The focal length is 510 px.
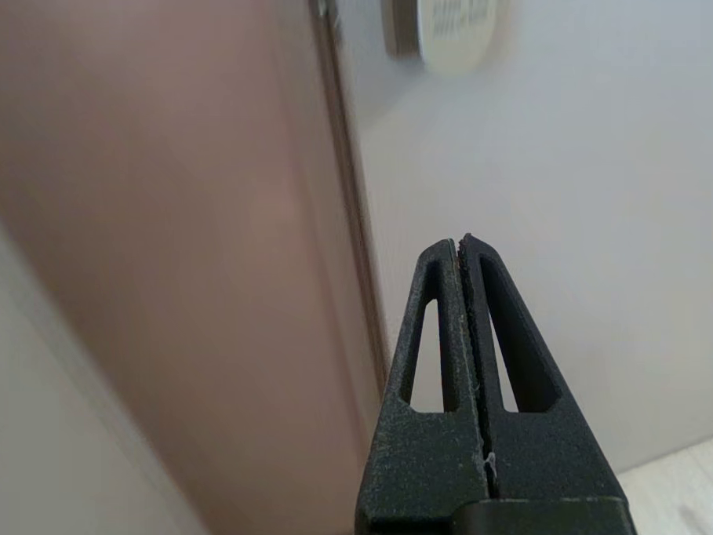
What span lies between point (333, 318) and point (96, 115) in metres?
0.32

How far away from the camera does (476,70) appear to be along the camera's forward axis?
45.8cm

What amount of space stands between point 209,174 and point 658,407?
79.5 cm

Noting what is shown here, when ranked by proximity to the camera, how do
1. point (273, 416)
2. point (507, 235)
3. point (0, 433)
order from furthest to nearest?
point (273, 416), point (507, 235), point (0, 433)

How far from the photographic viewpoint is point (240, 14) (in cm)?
45.2

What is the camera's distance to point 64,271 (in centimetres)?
55.5

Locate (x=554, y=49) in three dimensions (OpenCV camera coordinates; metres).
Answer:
(0.183, -0.202, 0.456)

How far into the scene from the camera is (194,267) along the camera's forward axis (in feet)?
1.89

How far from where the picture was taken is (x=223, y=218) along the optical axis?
0.55m

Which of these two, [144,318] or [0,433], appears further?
[144,318]

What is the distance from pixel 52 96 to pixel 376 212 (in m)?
0.30

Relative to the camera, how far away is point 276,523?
0.88 m

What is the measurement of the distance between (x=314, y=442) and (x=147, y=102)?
52.0 centimetres

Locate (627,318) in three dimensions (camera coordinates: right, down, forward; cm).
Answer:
(37.6, 7.1, 66.7)

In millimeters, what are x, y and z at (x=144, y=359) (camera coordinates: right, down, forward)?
(-250, 110, 634)

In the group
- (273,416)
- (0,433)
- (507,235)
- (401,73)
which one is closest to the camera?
(0,433)

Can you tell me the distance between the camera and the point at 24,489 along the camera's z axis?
360 millimetres

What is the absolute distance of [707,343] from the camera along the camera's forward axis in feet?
2.43

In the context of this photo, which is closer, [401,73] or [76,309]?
[401,73]

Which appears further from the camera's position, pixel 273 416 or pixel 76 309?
pixel 273 416

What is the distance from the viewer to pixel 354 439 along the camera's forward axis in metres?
0.77

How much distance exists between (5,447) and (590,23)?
1.858 feet

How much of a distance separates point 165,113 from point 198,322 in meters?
0.24
